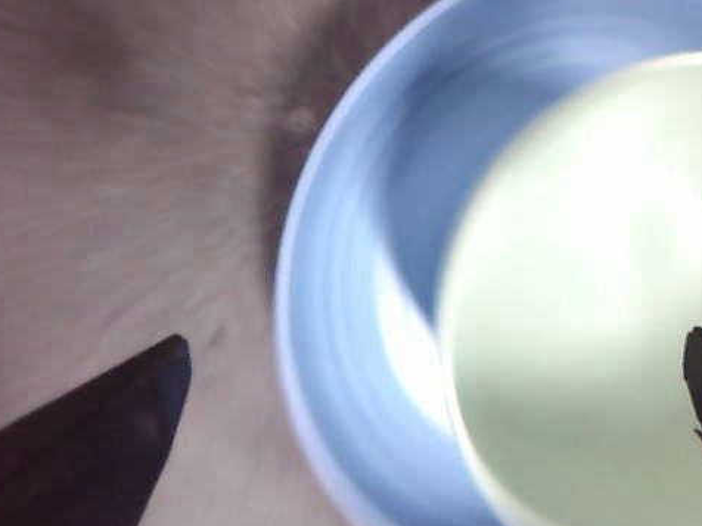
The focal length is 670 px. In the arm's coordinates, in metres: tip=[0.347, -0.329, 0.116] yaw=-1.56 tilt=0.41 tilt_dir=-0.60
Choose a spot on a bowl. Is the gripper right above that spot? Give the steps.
Bowl: at (651, 292)
Where the gripper would land: (377, 278)
Error right in the image: about 0.095 m
Error up in the image: about -0.010 m
Image right, in the arm's axes = (cos(yaw), sin(yaw)) = (cos(-1.56), sin(-1.56)) = (0.011, -1.000)
Image up, in the arm's axes = (-sin(yaw), cos(yaw)) = (1.000, 0.011)
Move = error right * image right + error up * image up = 0.095 * (0.011, -1.000) + (-0.010) * (1.000, 0.011) = (-0.009, -0.095) m
New position = tip + move = (0.347, -0.329) + (-0.009, -0.095) = (0.338, -0.424) m
Distance to move = sqrt((-0.009)^2 + (-0.095)^2) = 0.095 m
Lined up (within 0.02 m)? 0.095 >= 0.02, so no
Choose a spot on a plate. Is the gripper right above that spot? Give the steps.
Plate: at (348, 277)
Where the gripper would land: (377, 278)
Error right in the image: about -0.009 m
Error up in the image: about 0.001 m
Image right, in the arm's axes = (cos(yaw), sin(yaw)) = (cos(-1.56), sin(-1.56)) = (0.011, -1.000)
Image up, in the arm's axes = (-sin(yaw), cos(yaw)) = (1.000, 0.011)
Move = error right * image right + error up * image up = -0.009 * (0.011, -1.000) + 0.001 * (1.000, 0.011) = (0.001, 0.009) m
New position = tip + move = (0.347, -0.329) + (0.001, 0.009) = (0.348, -0.320) m
Distance to move = sqrt(0.001^2 + 0.009^2) = 0.009 m
Lined up (within 0.02 m)? 0.009 < 0.02, so yes
